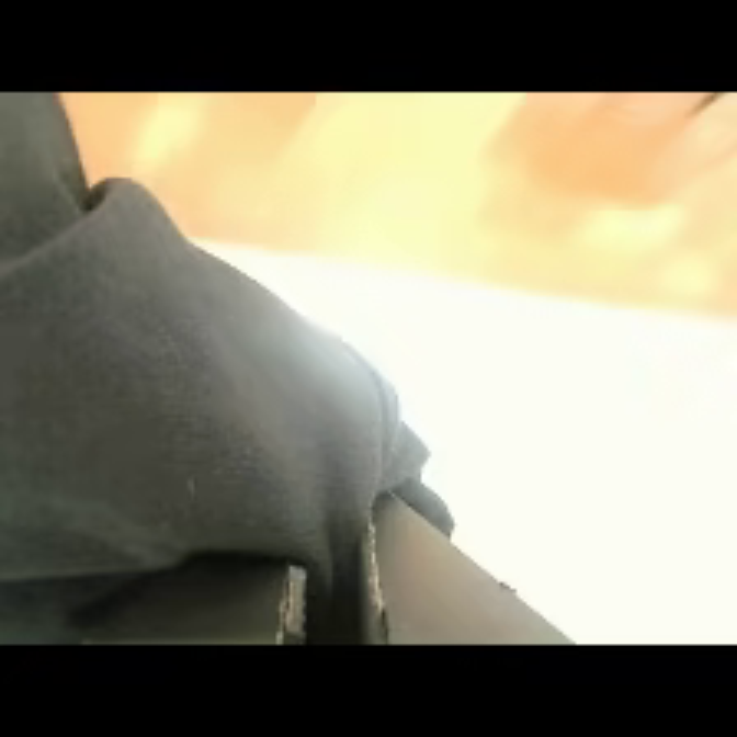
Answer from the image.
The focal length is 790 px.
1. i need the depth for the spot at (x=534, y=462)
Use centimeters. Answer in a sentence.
Looking through the camera, the spot at (x=534, y=462) is about 80.6 cm away.
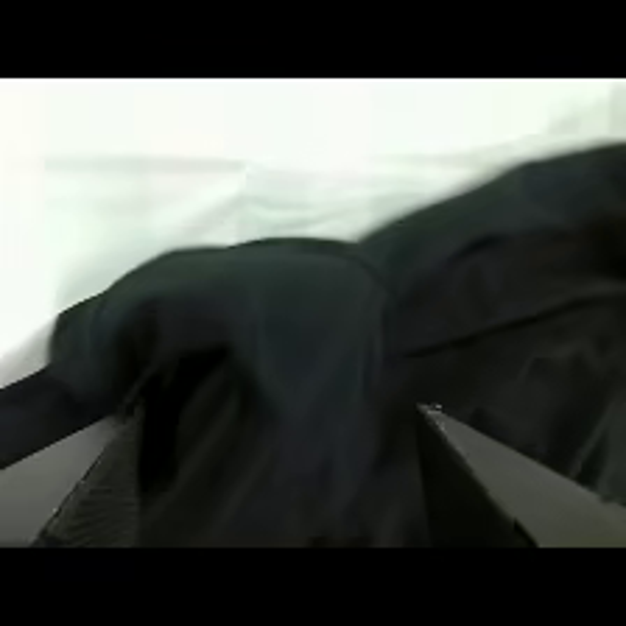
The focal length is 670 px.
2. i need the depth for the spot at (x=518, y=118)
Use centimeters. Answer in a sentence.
Looking through the camera, the spot at (x=518, y=118) is about 39.0 cm away.
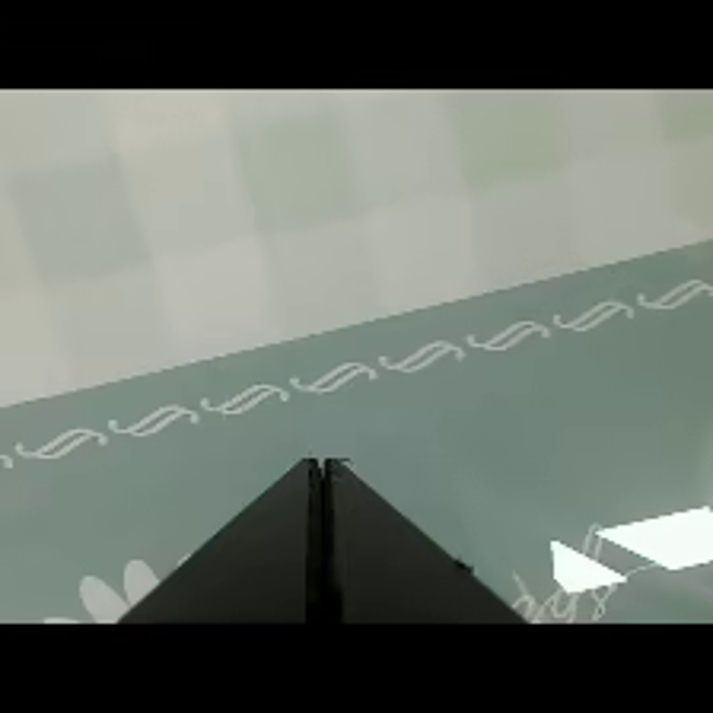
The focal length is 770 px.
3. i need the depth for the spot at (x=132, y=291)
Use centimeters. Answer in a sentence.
Looking through the camera, the spot at (x=132, y=291) is about 27.8 cm away.
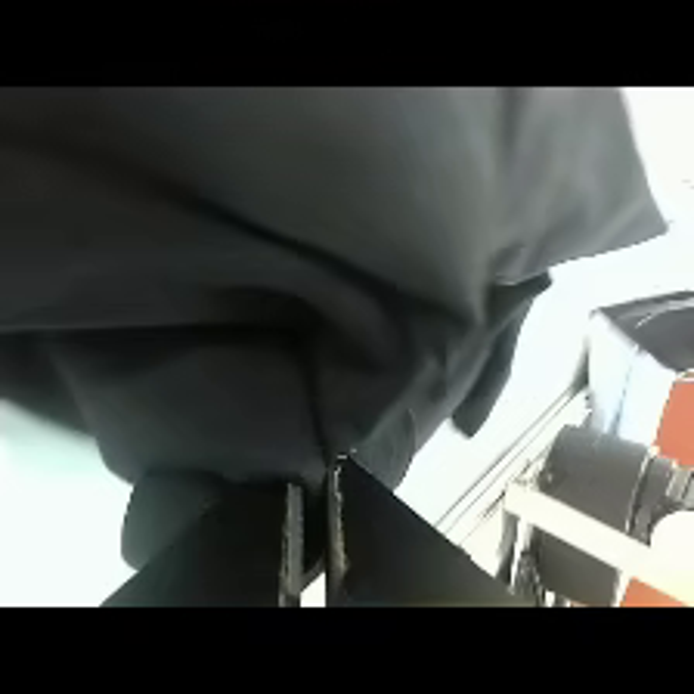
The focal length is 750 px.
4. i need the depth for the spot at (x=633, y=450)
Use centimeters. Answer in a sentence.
Looking through the camera, the spot at (x=633, y=450) is about 64.9 cm away.
